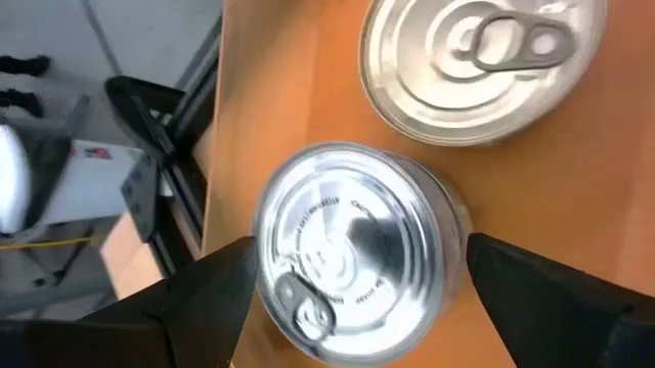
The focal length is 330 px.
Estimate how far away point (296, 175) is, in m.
0.13
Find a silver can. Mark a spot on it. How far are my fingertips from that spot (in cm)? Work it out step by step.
Where the fingertips would meet: pixel (361, 245), depth: about 11.0 cm
Silver can: pixel (352, 250), depth: about 11.7 cm
Ahead = object depth - fingertip depth = 11.7 - 11.0 = 0.7 cm
Right of the fingertips: about -0.2 cm
Down from the fingertips: about 0.3 cm
Straight-line distance = sqrt(ahead^2 + right^2 + down^2) = sqrt(0.7^2 + (-0.2)^2 + 0.3^2) = 0.8 cm
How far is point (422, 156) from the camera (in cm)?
17.4
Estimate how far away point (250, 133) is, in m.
0.22
